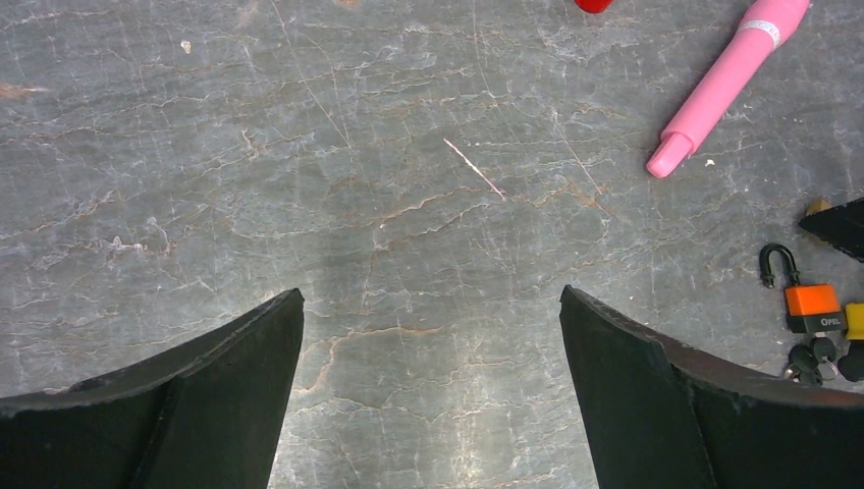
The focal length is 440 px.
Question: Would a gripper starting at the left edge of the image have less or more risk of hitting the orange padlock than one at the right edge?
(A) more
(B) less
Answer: B

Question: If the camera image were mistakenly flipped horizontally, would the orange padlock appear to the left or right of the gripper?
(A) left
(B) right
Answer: A

